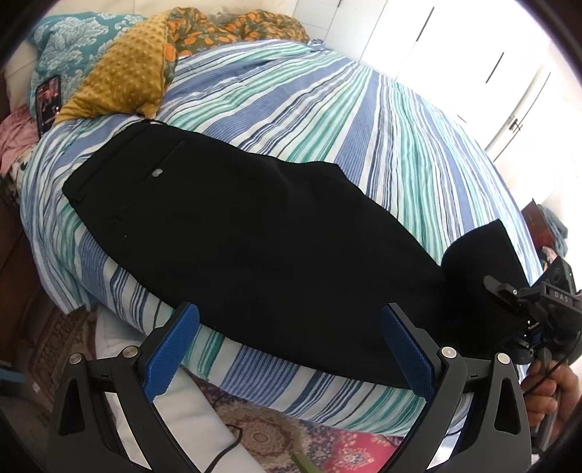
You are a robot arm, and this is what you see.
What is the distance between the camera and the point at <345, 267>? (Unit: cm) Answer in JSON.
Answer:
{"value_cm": 22.7}
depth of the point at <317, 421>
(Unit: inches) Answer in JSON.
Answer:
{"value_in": 7.0}
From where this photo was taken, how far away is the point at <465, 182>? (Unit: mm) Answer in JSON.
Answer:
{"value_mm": 517}
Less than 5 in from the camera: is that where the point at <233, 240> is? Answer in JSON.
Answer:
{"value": false}
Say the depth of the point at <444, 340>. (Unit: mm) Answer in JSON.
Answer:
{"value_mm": 207}
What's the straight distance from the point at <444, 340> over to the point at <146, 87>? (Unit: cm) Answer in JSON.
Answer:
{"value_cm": 59.5}
